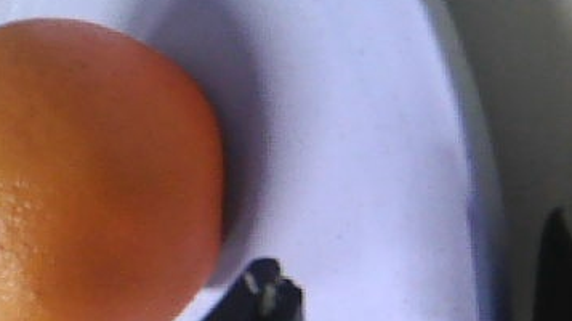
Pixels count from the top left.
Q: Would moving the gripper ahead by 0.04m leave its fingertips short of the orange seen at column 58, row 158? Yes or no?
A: No.
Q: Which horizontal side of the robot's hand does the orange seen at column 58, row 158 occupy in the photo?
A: left
